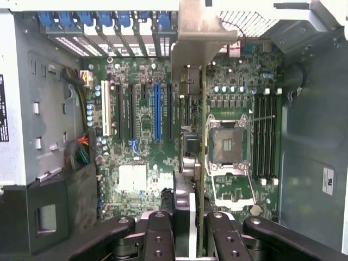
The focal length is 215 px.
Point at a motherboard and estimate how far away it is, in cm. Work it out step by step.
Location: (136, 179)
Endpoints: (95, 139), (279, 132)
Apparent span = sqrt((279 - 95)**2 + (139 - 132)**2) = 184 px
Real span ~ 30.4 cm
Depth = focal length * real span / apparent span = 215 * 30.4 / 184 = 35.5 cm
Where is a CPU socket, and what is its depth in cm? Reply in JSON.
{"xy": [228, 143], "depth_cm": 35.5}
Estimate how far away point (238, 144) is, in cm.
35.5
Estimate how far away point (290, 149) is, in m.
0.33
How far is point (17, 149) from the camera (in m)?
0.20
